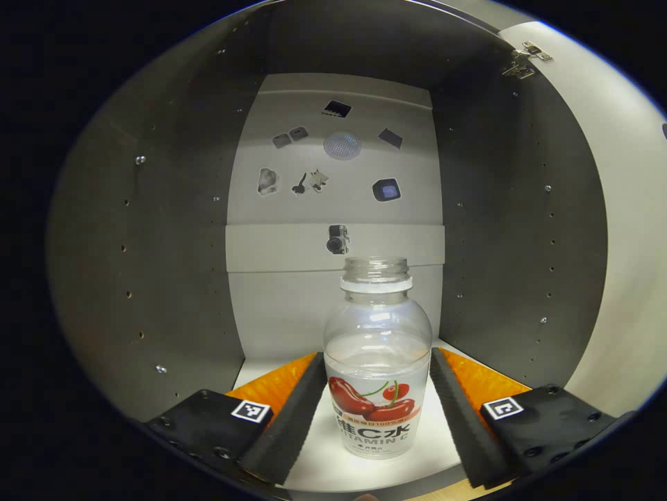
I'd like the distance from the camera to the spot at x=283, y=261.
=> About 324 millimetres from the camera.
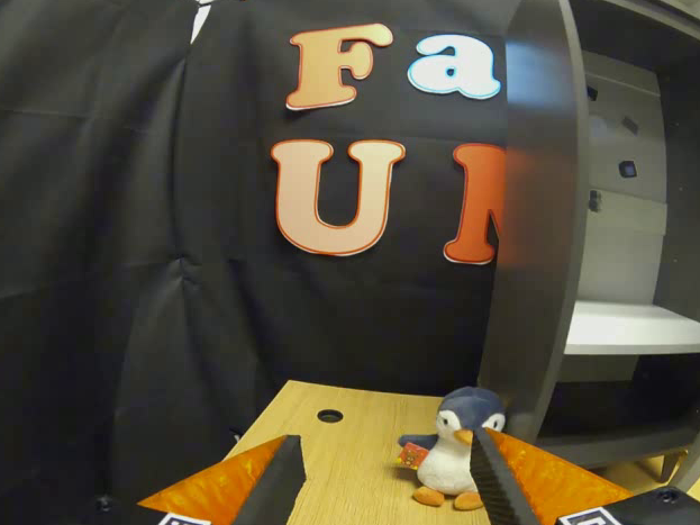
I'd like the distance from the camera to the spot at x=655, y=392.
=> About 484 millimetres from the camera.
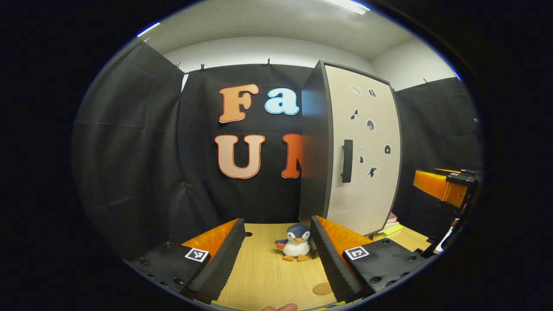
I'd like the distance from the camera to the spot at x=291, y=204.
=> About 909 millimetres from the camera.
